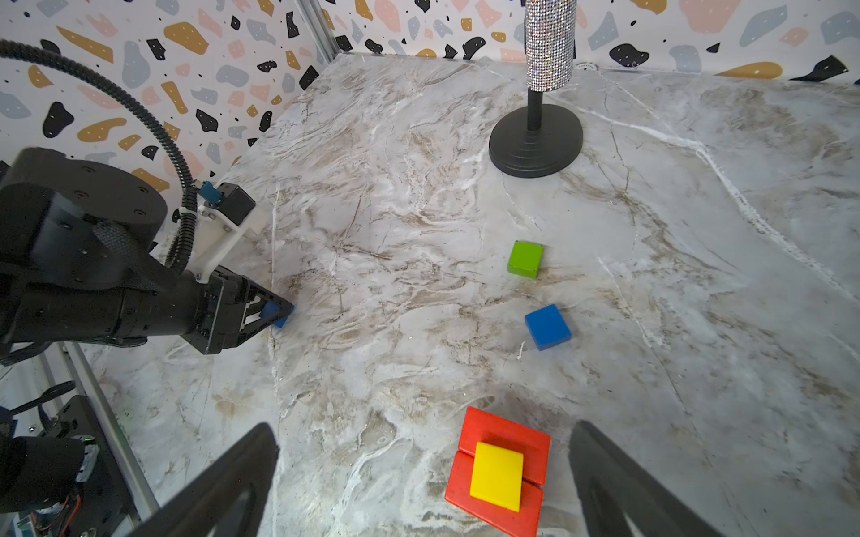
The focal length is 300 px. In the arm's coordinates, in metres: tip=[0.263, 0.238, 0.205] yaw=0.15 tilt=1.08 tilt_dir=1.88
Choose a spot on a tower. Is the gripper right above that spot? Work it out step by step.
Tower: at (497, 469)
Spot straight below the gripper: (477, 459)
Offset right in the image ≈ 0.012 m
Offset up in the image ≈ -0.005 m
Image right, in the arm's axes = (cos(yaw), sin(yaw)) = (cos(0.15), sin(0.15)) = (0.989, 0.149)
Image up, in the arm's axes = (-sin(yaw), cos(yaw)) = (-0.149, 0.989)
Move = offset right · image right + offset up · image up = 0.012 · (0.989, 0.149) + (-0.005) · (-0.149, 0.989) = (0.013, -0.003) m
New position = tip + move = (0.263, 0.238) + (0.013, -0.003) = (0.276, 0.235) m
Length of the move = √(0.013² + (-0.003)²) = 0.013 m
Lined up (within 0.02 m)? 0.013 < 0.02, so yes
